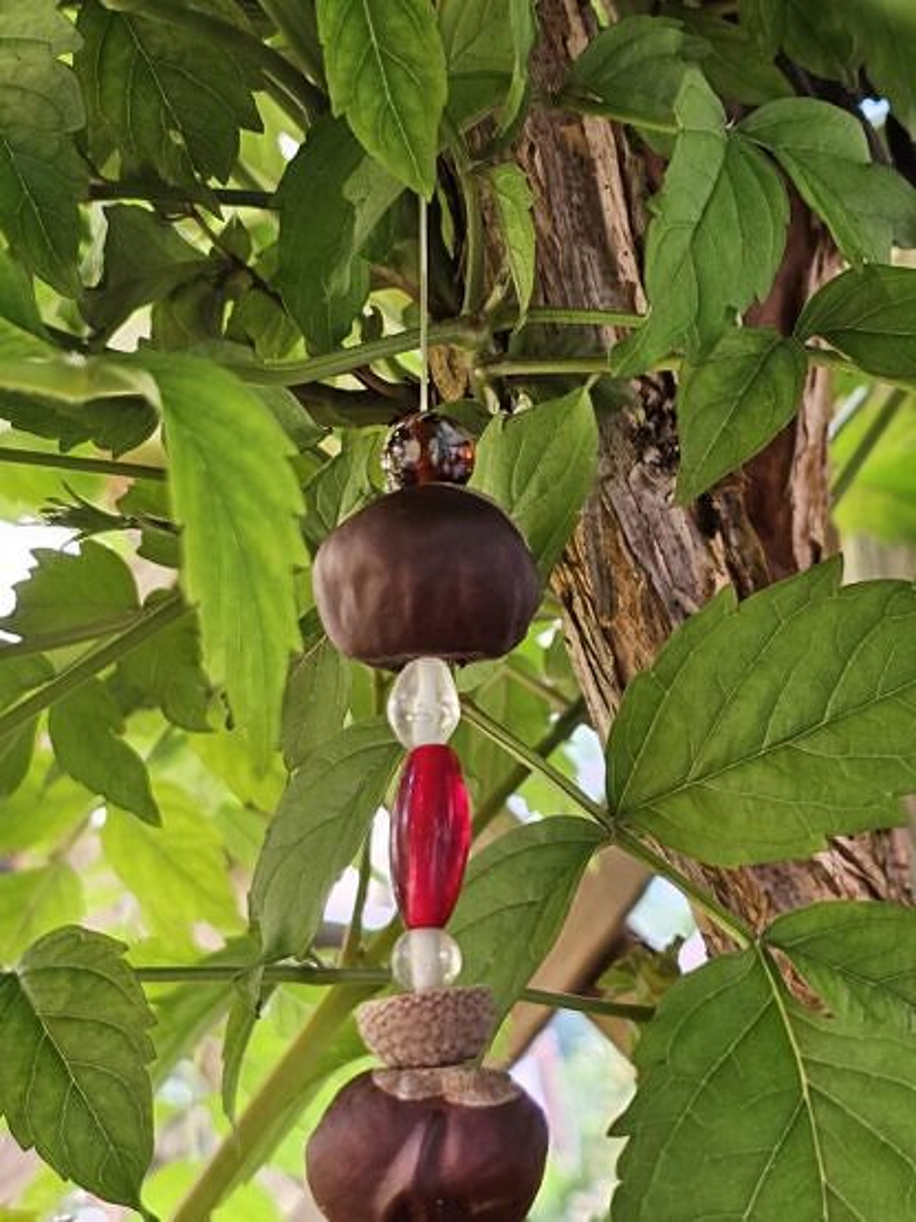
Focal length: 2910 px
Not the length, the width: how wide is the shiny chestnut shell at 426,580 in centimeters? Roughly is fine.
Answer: 3
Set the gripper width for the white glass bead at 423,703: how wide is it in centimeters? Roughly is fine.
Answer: 1
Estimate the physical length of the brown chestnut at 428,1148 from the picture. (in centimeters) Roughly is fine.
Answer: 3
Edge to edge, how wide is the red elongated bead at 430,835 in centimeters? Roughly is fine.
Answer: 1
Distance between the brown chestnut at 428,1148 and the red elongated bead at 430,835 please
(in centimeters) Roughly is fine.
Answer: 5
